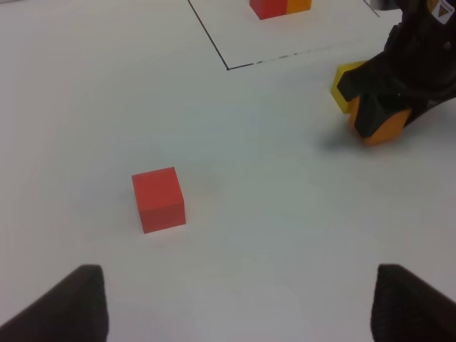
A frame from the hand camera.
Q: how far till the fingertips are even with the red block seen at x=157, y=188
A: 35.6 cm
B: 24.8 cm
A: B
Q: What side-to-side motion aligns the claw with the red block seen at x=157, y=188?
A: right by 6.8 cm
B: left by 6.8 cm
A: B
